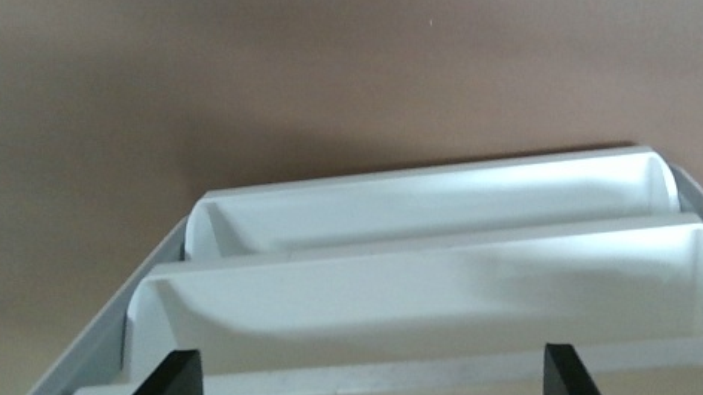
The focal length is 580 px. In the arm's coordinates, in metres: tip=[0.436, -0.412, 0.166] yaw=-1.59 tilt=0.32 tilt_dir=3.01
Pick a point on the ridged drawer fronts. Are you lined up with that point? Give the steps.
Ridged drawer fronts: pixel (437, 300)
Going straight down, the gripper lands at: (403, 131)
Error right in the image ≈ 0.019 m
Error up in the image ≈ -0.044 m
Image right, in the arm's axes = (cos(yaw), sin(yaw)) = (cos(-1.59), sin(-1.59)) = (-0.019, -1.000)
Image up, in the arm's axes = (-sin(yaw), cos(yaw)) = (1.000, -0.019)
Move = error right × image right + error up × image up = 0.019 × (-0.019, -1.000) + (-0.044) × (1.000, -0.019) = (-0.044, -0.018) m
New position = tip + move = (0.436, -0.412) + (-0.044, -0.018) = (0.392, -0.430) m
Length of the move = √((-0.044)² + (-0.018)²) = 0.048 m
Lined up (within 0.02 m)? 0.048 ≥ 0.02, so no
